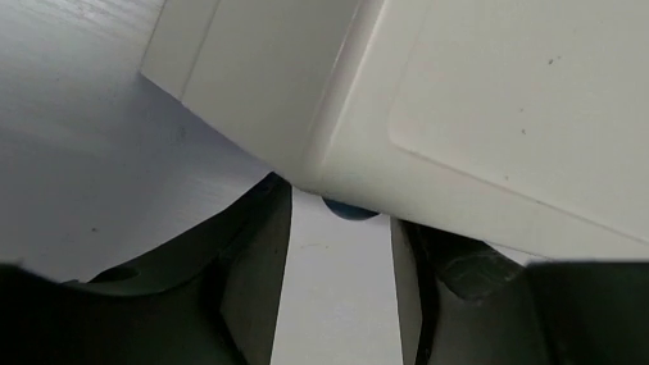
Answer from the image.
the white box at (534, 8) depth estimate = 0.089m
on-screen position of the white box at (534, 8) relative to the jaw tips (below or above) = above
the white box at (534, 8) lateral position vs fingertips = right: 0.037m
